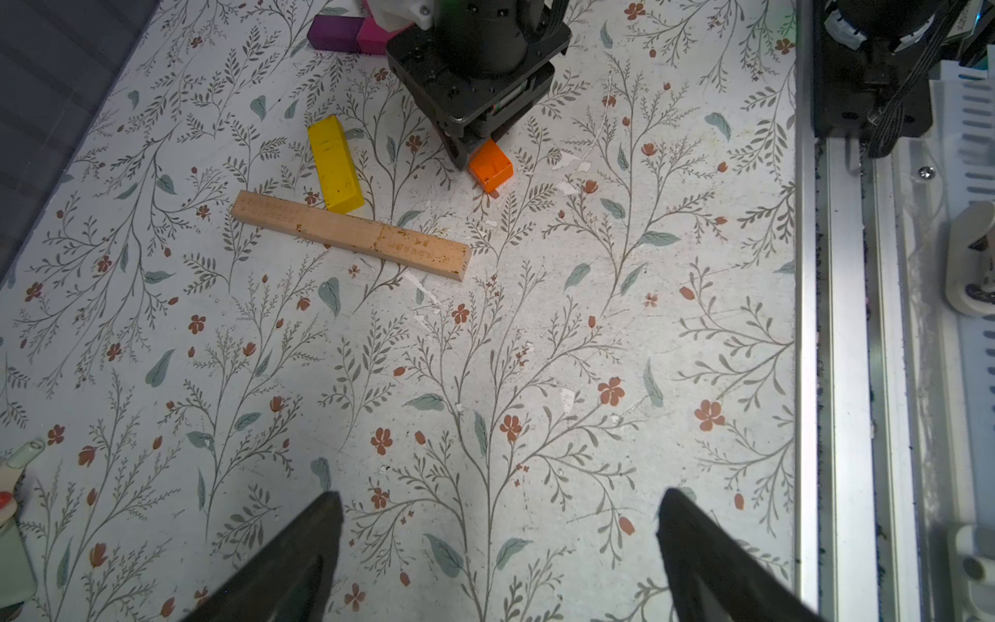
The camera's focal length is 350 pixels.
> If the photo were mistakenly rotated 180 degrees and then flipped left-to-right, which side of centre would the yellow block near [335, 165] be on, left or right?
left
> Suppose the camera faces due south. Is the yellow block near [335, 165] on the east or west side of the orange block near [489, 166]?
east
